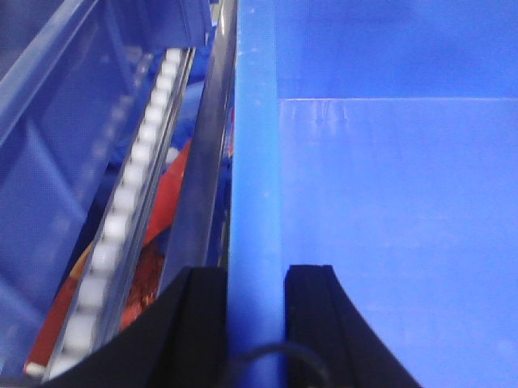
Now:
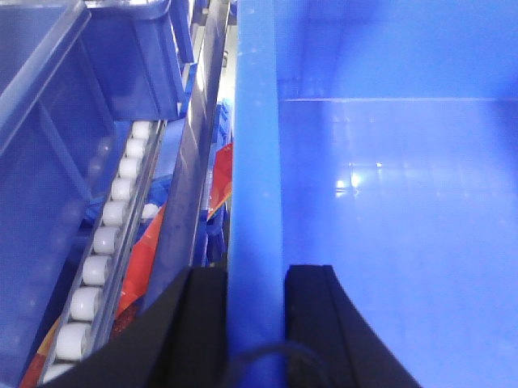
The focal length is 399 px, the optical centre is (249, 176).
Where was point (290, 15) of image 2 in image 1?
out of view
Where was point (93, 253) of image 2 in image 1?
[113, 211]
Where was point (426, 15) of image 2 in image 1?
out of view
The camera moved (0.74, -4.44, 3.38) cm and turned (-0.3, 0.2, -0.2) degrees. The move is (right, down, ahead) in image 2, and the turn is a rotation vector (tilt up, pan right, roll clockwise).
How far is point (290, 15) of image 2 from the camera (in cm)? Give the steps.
Match in image 1: out of view, so can't triangulate
Estimated depth ≈ 27.8 cm
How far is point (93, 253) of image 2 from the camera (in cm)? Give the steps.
Match in image 1: (113, 211)
Lens distortion: small
Without the rotation = (113, 211) rotated by (0.3, -0.2, 0.2) degrees = (111, 208)
Shift in y = 208 - 253 = -45 px
Pixels from centre = 208 - 176 = 32 px
Depth = (focal length * move down - pixels from centre * move ahead) / shift = (399 * (-4.44) - 32 * 3.38) / (-45) = (-1771.56 - 108.16) / (-45) = -1879.72 / (-45) = 41.8 cm
